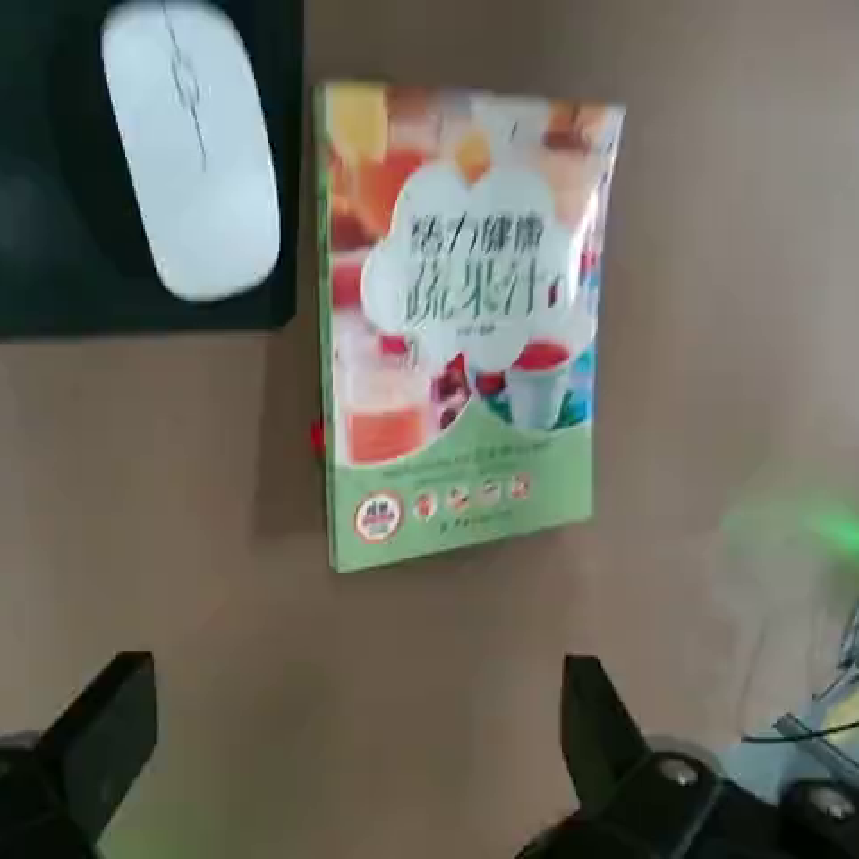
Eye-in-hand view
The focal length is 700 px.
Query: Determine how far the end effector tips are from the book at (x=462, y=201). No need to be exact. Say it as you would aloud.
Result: two hundred sixty-three millimetres
